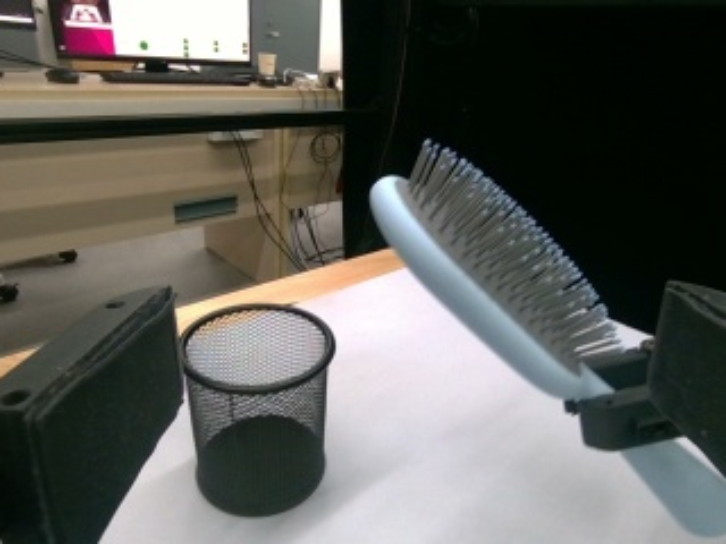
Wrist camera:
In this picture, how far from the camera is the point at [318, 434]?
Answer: about 295 millimeters
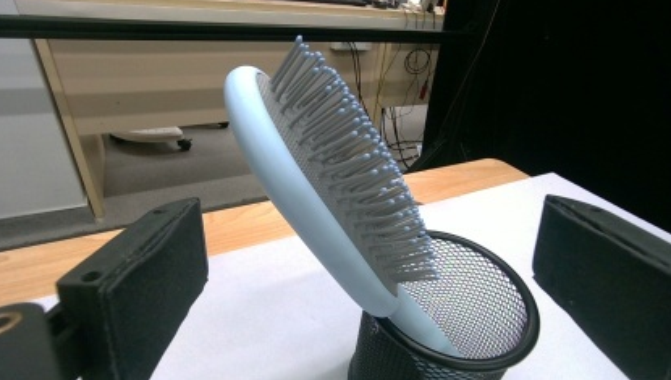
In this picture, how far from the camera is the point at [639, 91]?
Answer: about 1025 millimeters
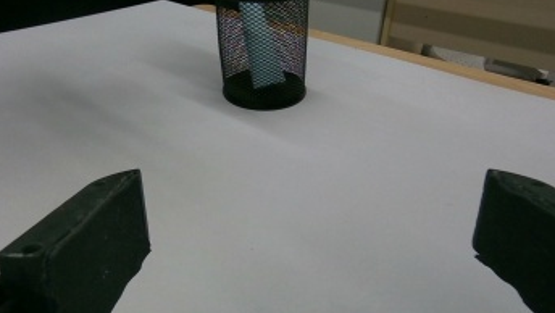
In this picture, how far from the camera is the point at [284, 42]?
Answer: about 296 millimeters
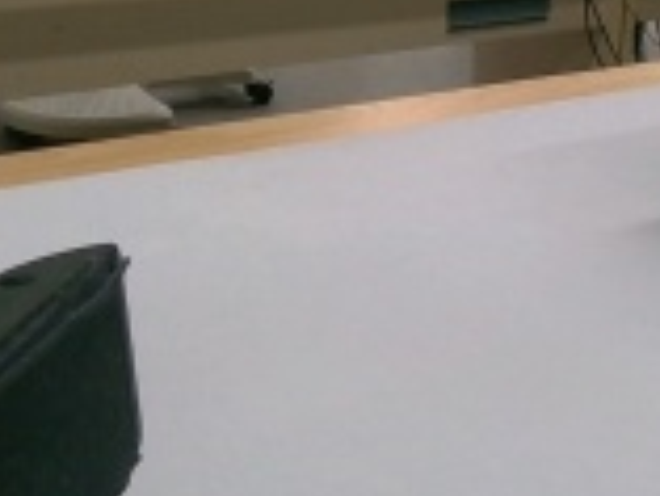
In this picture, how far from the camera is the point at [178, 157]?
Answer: about 504 millimeters
